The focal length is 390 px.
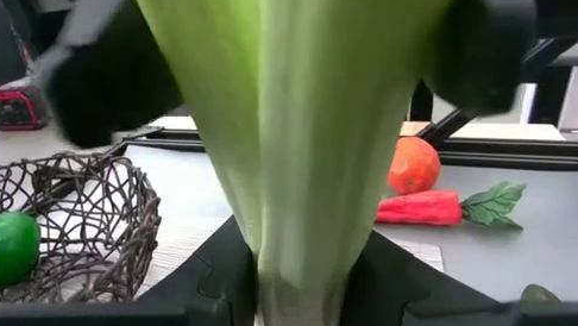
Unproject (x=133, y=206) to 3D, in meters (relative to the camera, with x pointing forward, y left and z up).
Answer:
(0.407, 0.170, -0.047)

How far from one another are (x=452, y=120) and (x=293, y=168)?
51.6cm

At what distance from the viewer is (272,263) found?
7.5 centimetres

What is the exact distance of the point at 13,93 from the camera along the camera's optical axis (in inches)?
125.14

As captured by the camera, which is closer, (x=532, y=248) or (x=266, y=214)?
(x=266, y=214)

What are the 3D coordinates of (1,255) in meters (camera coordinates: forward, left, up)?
(0.359, 0.286, -0.092)

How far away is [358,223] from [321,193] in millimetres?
11

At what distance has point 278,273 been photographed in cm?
7.6

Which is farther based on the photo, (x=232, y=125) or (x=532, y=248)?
(x=532, y=248)

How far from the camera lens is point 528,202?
466 millimetres

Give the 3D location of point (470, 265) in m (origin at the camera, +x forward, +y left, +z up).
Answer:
(0.384, -0.172, -0.098)

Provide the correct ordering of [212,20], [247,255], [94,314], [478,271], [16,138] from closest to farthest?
[94,314] → [212,20] → [247,255] → [478,271] → [16,138]

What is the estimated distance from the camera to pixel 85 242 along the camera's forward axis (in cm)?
42.5

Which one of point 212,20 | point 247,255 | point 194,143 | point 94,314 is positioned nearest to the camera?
point 94,314

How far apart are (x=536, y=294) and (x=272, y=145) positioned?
1.128 ft

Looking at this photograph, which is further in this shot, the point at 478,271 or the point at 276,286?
the point at 478,271

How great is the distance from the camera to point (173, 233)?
0.458 metres

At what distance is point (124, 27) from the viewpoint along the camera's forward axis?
0.063m

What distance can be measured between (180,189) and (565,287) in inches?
17.65

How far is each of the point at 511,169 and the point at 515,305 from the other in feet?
1.833

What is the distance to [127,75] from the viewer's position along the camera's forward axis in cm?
6.6

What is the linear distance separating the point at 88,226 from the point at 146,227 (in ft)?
0.643

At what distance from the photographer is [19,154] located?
2850mm
